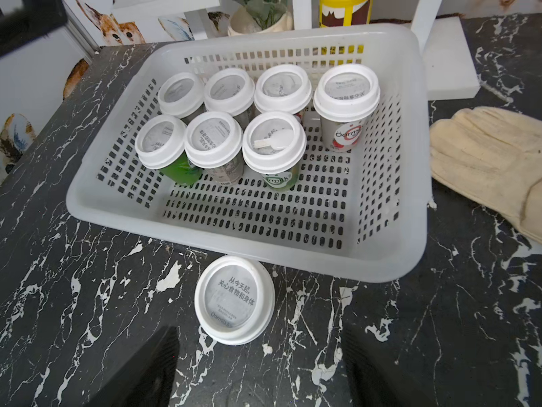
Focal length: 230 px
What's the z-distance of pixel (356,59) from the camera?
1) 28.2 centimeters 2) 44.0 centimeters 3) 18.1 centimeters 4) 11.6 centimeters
1)
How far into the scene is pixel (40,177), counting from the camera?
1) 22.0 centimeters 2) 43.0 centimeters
2)
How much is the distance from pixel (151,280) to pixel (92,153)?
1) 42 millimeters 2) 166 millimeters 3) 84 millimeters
2)
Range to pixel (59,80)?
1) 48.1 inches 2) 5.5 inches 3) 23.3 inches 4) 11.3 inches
3)
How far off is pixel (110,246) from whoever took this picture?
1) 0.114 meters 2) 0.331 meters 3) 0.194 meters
2)
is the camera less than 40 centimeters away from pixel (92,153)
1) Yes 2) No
1)
